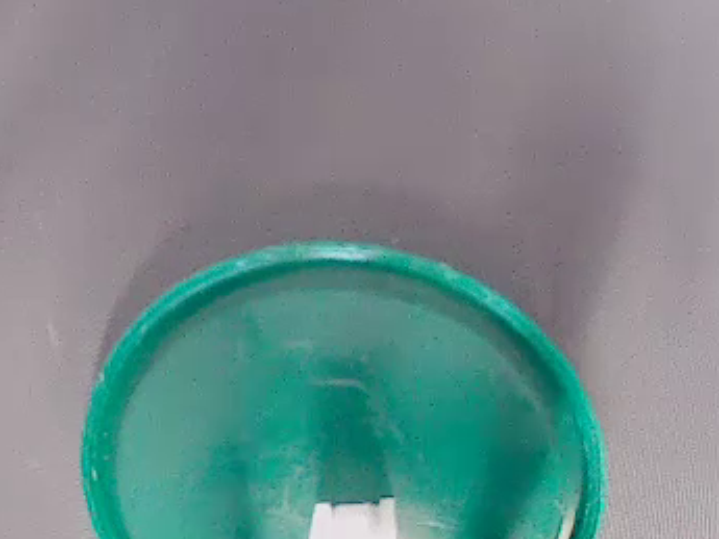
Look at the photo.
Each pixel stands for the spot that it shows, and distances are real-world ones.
[INFO] d(point <476, 336>, point <142, 217>): 2 inches
[INFO] estimated depth of the green lid @ <340, 369>: 3 inches
[INFO] camera depth of point <142, 217>: 3 inches
[INFO] point <98, 519> observed depth: 3 inches
[INFO] depth to point <182, 375>: 3 inches
[INFO] line length the green lid @ <340, 369> to point <98, 519>: 2 inches
